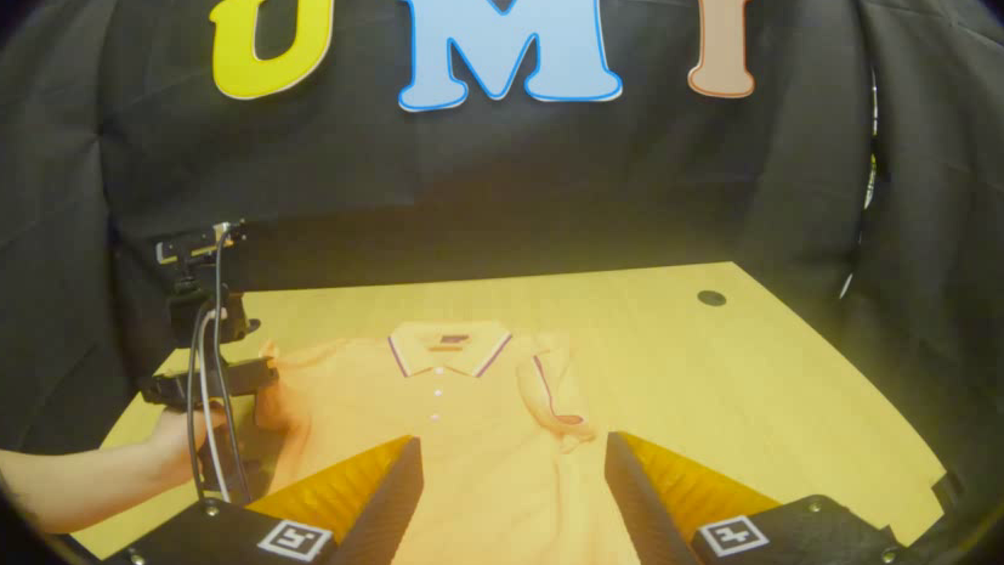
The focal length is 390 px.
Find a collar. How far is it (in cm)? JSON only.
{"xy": [417, 334], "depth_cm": 54.5}
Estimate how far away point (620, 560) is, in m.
0.234
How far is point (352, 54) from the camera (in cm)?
49.2
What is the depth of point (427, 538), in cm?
26.1
